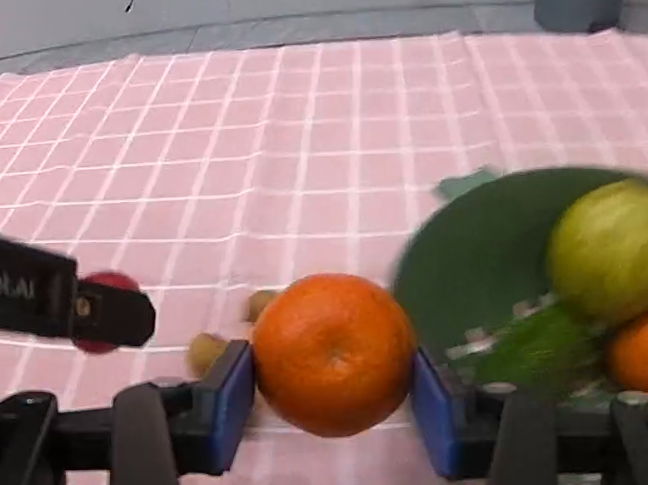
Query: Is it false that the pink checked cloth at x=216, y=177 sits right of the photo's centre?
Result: yes
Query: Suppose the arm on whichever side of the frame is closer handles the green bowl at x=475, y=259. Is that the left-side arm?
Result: no
